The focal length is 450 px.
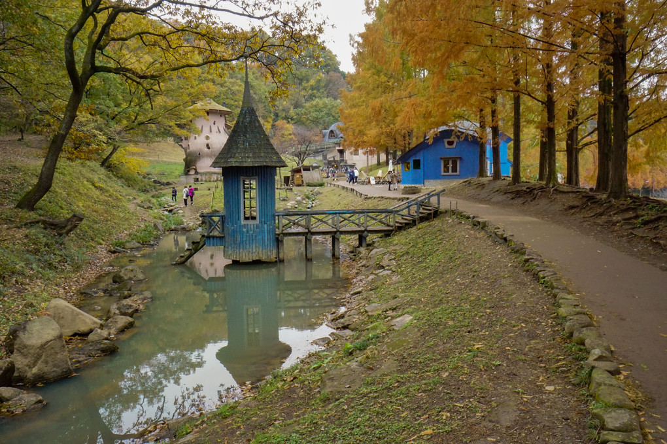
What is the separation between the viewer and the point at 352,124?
37.2m

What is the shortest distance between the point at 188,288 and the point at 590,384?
13.5m

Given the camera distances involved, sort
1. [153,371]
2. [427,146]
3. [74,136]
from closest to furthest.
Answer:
[153,371] → [74,136] → [427,146]

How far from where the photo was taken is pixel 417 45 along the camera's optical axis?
40.2 ft

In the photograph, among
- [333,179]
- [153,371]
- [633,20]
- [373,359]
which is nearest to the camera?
[373,359]

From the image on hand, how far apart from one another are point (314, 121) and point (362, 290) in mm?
65602

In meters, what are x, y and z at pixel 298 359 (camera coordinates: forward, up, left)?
(9.23, -2.80, 0.71)

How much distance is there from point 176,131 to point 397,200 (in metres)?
16.9

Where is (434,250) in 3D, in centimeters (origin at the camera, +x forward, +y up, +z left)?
(1390, -88, -309)

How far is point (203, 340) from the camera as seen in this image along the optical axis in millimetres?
11023

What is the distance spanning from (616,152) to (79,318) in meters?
14.3

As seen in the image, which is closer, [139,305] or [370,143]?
[139,305]

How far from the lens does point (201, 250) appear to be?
2320 cm

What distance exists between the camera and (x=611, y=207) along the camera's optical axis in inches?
492

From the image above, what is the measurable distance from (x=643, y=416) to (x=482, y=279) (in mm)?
5200

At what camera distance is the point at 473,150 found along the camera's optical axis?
31.9 meters

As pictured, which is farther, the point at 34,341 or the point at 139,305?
the point at 139,305

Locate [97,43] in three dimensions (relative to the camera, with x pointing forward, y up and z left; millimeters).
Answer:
(14117, 5542, 7318)

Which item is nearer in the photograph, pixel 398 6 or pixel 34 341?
pixel 34 341

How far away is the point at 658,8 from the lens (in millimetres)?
10727

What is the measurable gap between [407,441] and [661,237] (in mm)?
8683

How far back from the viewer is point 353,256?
19.4m

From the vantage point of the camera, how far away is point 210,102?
4222 centimetres
